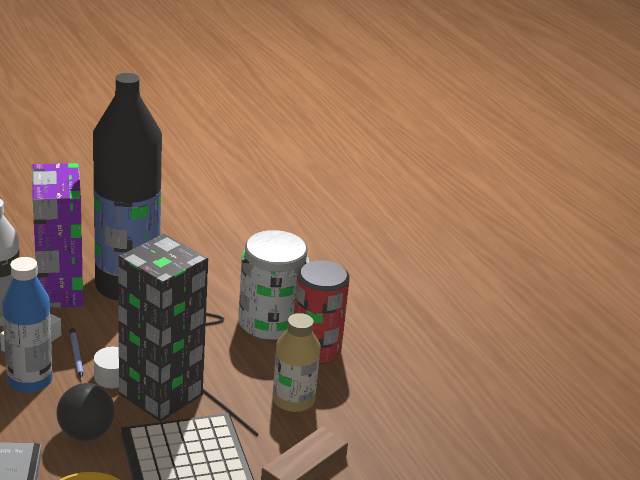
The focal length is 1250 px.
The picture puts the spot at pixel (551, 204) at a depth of 2.02 m.
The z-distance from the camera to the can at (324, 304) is 1.56 m.
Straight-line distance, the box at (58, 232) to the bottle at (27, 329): 0.18 m.
